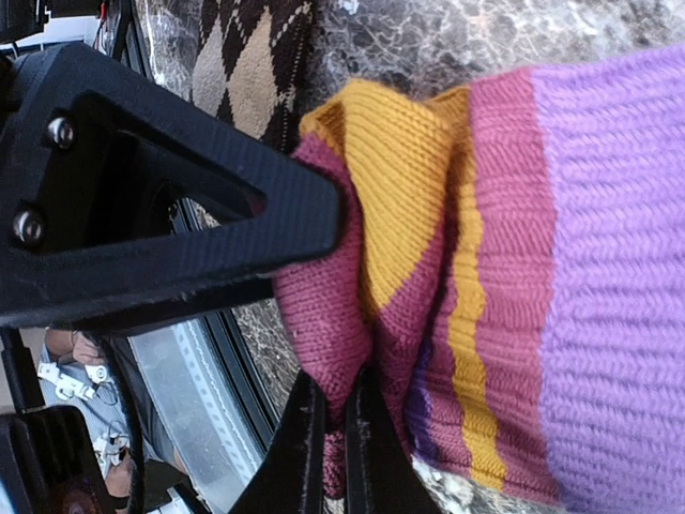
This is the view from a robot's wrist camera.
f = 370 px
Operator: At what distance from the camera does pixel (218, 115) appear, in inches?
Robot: 5.1 in
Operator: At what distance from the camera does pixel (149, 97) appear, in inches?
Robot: 2.6 in
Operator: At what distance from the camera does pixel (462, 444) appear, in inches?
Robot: 2.8 in
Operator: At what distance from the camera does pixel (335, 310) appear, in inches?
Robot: 2.8 in
